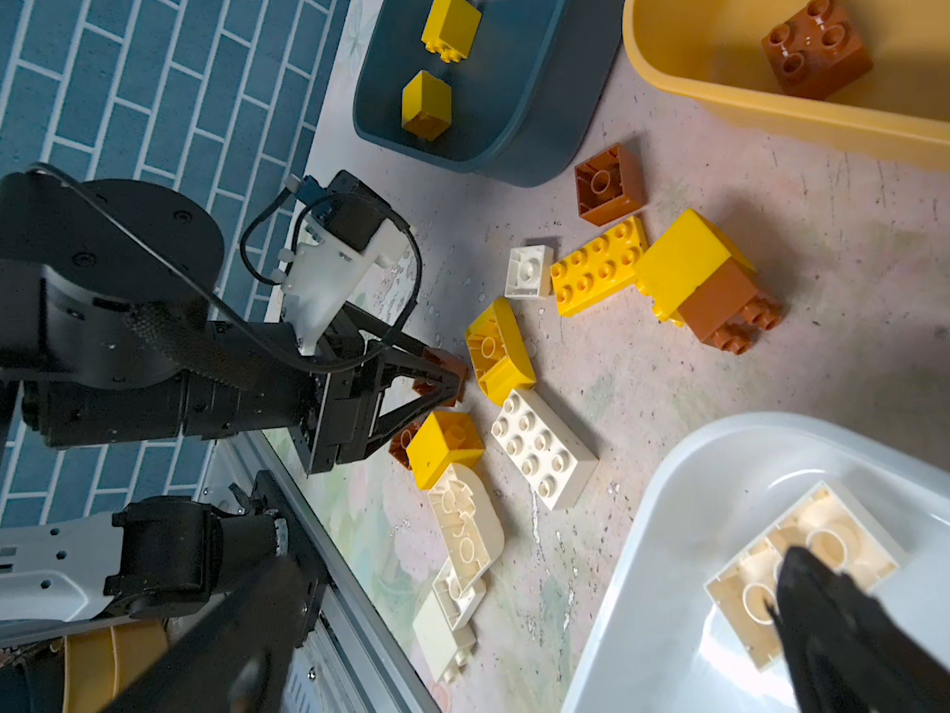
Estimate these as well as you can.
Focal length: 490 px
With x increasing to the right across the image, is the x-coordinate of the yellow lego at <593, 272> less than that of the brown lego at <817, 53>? Yes.
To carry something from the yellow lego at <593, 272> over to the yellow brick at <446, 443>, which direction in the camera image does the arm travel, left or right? Left.
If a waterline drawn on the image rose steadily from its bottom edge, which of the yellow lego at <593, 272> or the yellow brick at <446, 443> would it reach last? The yellow lego.
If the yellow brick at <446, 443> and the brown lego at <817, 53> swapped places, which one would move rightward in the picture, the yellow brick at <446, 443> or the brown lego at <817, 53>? The yellow brick.
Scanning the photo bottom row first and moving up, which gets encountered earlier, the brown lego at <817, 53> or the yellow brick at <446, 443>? The yellow brick.
